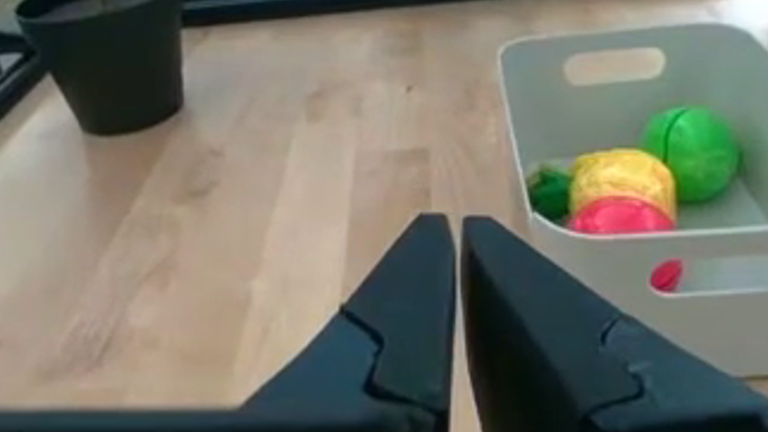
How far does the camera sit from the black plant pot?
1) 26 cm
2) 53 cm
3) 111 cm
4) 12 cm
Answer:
2)
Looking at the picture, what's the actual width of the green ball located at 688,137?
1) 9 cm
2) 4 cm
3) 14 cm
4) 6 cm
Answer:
2)
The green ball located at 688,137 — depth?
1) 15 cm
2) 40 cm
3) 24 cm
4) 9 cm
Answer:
2)
